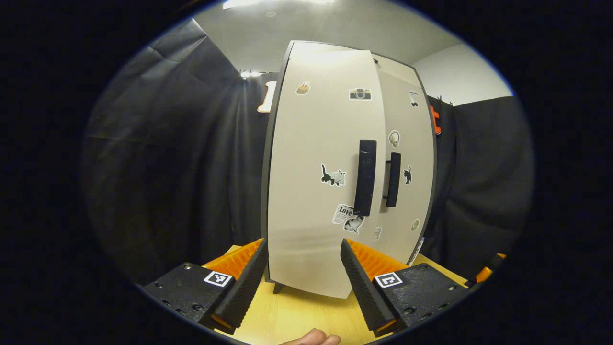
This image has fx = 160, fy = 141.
Prompt: Estimate depth: the point at <284, 72>.
Response: Its depth is about 43.1 cm.

Prompt: In three-dimensional space, how far apart are the point at <389, 71> and the point at <413, 171>?
Response: Roughly 45.6 cm.

Prompt: Looking at this photo, what's the depth of the point at <285, 142>?
Response: It's about 42.0 cm away.

Prompt: Tell me the distance between the camera and the point at <413, 171>.
Response: About 45.6 cm from the camera.

Prompt: How far away from the viewer does the point at <400, 131> sit?
Response: About 44.7 cm from the camera.

